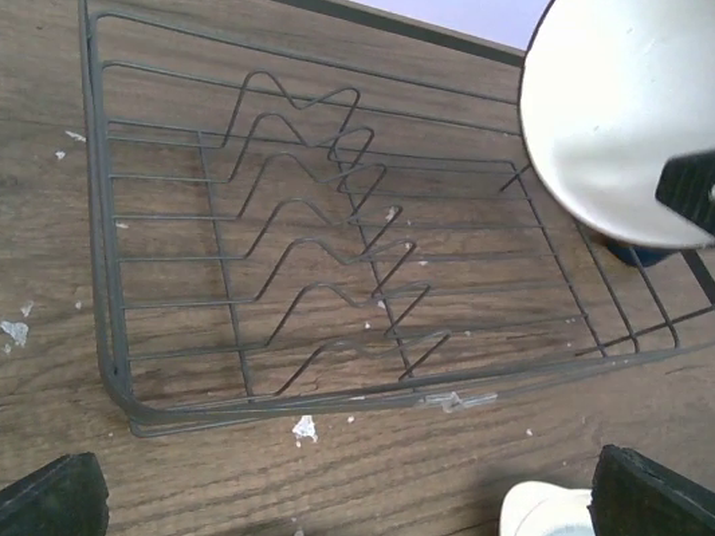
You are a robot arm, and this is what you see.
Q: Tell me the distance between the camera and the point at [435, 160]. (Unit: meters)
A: 0.502 metres
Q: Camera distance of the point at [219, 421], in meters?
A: 0.283 metres
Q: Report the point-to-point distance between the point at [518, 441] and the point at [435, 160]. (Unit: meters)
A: 0.263 metres
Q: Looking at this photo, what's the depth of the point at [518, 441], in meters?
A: 0.375 metres
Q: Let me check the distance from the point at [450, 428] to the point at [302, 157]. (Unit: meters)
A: 0.235 metres
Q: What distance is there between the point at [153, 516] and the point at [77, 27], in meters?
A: 0.345 metres
